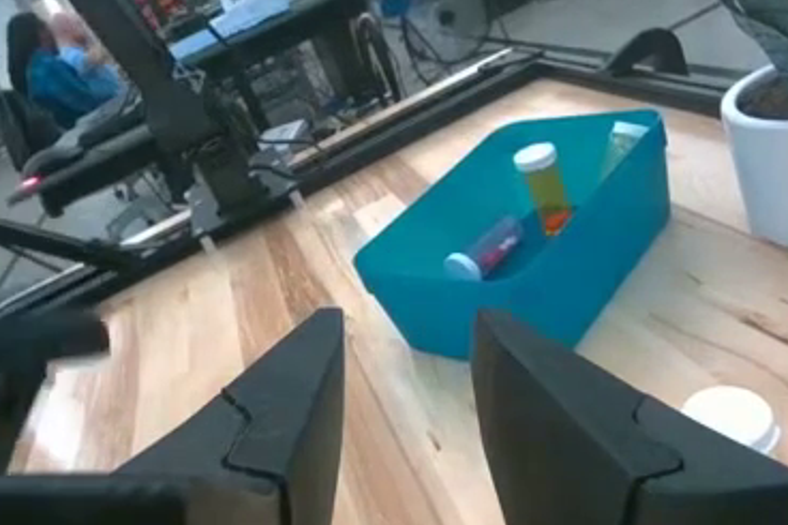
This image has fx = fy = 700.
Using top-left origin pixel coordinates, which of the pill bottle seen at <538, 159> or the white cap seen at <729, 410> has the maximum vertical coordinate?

the white cap

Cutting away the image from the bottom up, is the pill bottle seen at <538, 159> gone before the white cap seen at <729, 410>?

no

